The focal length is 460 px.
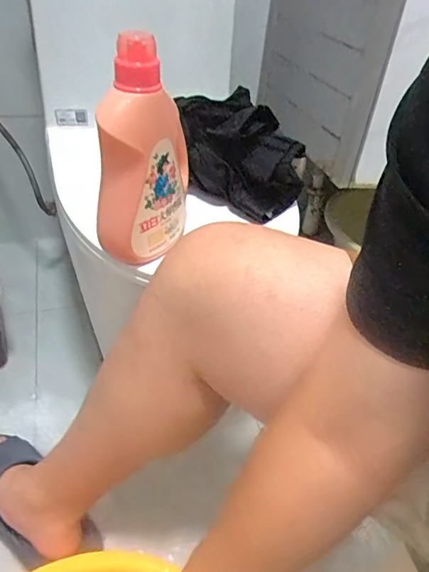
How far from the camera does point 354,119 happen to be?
0.82 meters

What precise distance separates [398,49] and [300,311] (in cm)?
58.4

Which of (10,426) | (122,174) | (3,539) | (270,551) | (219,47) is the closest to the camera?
(270,551)

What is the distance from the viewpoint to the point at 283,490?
1.158 ft

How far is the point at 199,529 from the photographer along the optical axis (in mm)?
709

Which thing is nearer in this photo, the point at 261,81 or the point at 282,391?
the point at 282,391

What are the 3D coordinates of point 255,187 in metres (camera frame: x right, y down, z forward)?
(0.056, -0.134, 0.621)

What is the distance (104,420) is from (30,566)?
314 millimetres

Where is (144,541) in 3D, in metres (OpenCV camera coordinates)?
(-0.105, 0.383, 0.681)

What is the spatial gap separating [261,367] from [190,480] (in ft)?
1.56

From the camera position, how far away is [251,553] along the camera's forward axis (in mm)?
361

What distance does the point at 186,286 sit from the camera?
16.24 inches

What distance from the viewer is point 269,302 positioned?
0.38 metres

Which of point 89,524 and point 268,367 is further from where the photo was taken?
point 89,524

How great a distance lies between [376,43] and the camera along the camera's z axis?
74.1 cm

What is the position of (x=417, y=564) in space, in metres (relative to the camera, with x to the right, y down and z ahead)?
(0.204, 0.281, 0.459)

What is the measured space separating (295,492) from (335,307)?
0.487 ft

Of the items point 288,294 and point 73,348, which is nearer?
point 288,294

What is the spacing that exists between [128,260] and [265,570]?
0.34m

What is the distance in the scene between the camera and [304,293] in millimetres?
385

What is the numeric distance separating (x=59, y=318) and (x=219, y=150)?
1.913 feet

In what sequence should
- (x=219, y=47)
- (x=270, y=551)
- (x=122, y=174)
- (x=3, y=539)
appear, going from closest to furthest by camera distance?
(x=270, y=551), (x=122, y=174), (x=3, y=539), (x=219, y=47)

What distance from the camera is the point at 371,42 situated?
2.442ft
